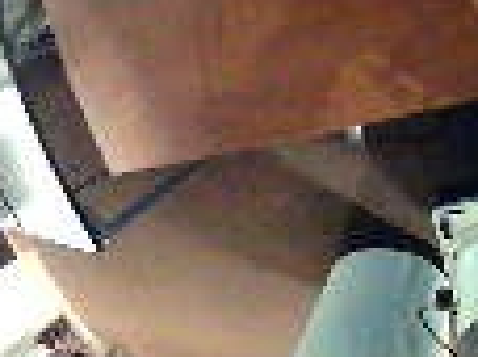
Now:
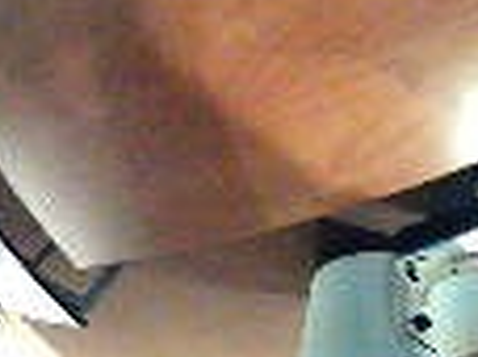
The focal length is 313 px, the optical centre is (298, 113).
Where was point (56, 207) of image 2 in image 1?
[108, 104]
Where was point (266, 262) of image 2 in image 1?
[290, 242]
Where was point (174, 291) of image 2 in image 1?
[193, 256]
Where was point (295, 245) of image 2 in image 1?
[323, 230]
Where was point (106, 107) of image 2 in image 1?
out of view
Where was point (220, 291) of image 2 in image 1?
[238, 264]
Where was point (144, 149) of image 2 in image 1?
[210, 37]
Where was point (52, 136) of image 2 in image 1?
[124, 26]
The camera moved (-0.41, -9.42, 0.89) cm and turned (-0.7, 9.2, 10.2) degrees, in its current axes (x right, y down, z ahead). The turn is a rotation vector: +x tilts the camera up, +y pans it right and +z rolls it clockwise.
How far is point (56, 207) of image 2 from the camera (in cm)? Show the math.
In image 1: (108, 104)
Lens distortion: too large to triangulate
Depth by eye: about 35.7 cm
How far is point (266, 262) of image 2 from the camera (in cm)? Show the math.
In image 1: (290, 242)
Lens distortion: too large to triangulate
Depth by eye: about 138.5 cm
